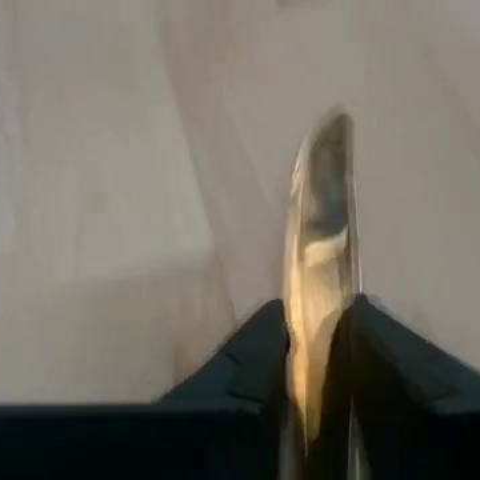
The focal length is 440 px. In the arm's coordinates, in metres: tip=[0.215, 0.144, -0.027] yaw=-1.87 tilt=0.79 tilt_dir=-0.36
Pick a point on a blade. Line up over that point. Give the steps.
Blade: pixel (322, 262)
Going straight down, the gripper lands at: (318, 311)
Offset right in the image ~ 0.001 m
Offset up in the image ~ 0.011 m
Image right, in the arm's axes = (cos(yaw), sin(yaw)) = (cos(-1.87), sin(-1.87)) = (-0.295, -0.956)
Image up, in the arm's axes = (-sin(yaw), cos(yaw)) = (0.956, -0.295)
Move = offset right * image right + offset up * image up = 0.001 * (-0.295, -0.956) + 0.011 * (0.956, -0.295) = (0.010, -0.004) m
Goal = tip + move = (0.215, 0.144) + (0.010, -0.004) = (0.225, 0.140) m
Length of the move = sqrt(0.010**2 + (-0.004)**2) = 0.011 m
Lined up before moving (within 0.02 m)? 0.011 < 0.02, so yes
